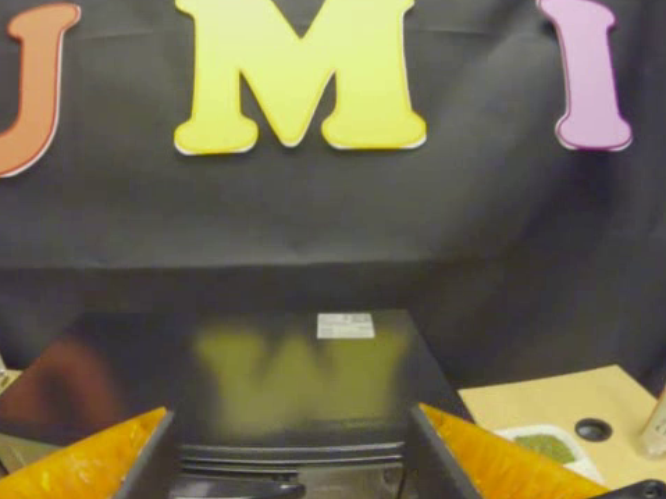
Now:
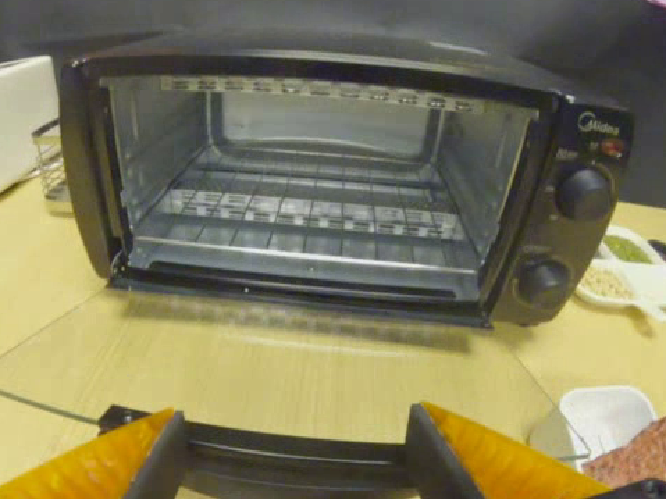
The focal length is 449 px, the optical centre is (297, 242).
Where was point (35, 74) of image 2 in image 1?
out of view
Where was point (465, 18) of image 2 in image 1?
[376, 225]
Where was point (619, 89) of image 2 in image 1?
[544, 251]
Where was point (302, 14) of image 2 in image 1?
[209, 242]
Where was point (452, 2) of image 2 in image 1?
[361, 208]
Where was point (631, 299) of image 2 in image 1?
out of view
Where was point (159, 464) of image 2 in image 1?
on the gripper
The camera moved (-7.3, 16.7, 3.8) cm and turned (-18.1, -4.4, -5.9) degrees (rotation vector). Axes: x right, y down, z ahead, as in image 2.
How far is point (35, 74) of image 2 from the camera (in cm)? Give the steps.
In image 1: out of view, so can't triangulate
Estimated depth ≈ 49.1 cm
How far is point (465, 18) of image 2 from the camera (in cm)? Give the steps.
In image 1: (376, 225)
Lens distortion: too large to triangulate
Estimated depth ≈ 53.9 cm
